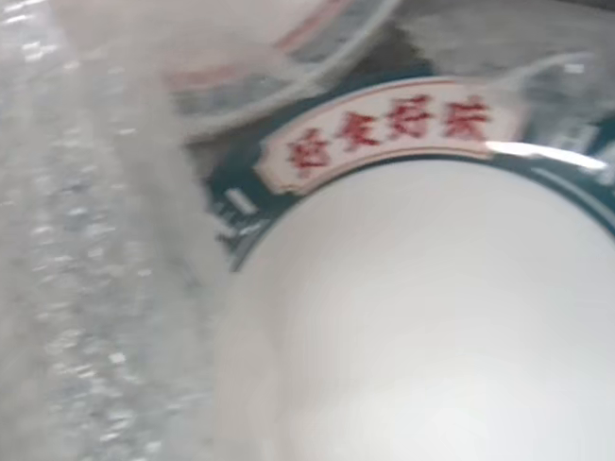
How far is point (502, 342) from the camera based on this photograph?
0.24 metres

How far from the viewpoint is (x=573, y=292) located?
9.43 inches

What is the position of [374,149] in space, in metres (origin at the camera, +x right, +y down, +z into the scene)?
(0.022, -0.027, 0.261)

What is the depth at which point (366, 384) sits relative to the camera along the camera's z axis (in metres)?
0.25

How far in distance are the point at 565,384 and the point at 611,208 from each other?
56 mm

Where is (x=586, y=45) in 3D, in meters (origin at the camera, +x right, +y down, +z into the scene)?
(0.090, -0.056, 0.254)

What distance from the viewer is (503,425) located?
0.771 feet

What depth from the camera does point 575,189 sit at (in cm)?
24.5

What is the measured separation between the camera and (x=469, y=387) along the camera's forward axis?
23.9 centimetres

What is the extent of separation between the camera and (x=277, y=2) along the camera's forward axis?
0.26 meters

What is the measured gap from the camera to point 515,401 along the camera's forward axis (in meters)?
0.24

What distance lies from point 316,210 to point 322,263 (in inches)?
0.78

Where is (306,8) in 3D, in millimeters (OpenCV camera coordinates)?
(-4, -76, 255)

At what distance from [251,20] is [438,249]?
10.9 cm

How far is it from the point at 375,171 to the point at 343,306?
4.9 centimetres

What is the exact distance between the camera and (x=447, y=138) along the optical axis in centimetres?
25.6
